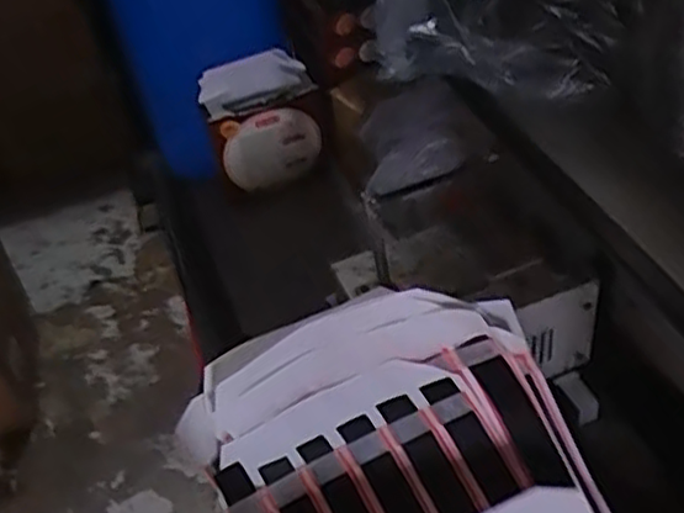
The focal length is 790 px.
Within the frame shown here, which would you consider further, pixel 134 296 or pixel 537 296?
pixel 134 296

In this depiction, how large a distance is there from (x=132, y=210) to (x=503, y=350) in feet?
5.76

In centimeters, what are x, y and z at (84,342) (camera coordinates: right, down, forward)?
(-61.5, 20.4, 187.2)

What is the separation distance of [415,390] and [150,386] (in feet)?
4.26

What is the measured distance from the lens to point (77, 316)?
1.91 metres

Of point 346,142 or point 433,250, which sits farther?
point 346,142

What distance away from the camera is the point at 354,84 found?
837 mm

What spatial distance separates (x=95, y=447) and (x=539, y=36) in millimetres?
1466

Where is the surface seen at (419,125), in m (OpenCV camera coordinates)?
(0.070, -0.119, 0.725)

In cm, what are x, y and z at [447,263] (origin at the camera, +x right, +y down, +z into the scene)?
(8.4, 0.5, 63.2)

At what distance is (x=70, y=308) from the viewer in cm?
197.9

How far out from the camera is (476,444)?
58.5 centimetres

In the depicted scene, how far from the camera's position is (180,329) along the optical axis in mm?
1828

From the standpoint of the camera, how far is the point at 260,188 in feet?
2.94

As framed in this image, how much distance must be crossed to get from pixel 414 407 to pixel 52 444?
132.4 centimetres

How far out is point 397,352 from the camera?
0.55 meters

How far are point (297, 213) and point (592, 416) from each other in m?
0.40

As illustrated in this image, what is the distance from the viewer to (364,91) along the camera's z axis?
81.2 centimetres

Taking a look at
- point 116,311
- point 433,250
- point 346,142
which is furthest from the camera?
point 116,311

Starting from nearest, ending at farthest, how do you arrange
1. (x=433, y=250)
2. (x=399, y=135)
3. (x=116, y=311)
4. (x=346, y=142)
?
(x=433, y=250), (x=399, y=135), (x=346, y=142), (x=116, y=311)

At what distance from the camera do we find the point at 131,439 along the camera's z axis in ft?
5.46

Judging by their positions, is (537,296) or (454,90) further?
(454,90)

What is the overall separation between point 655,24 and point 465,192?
270 millimetres
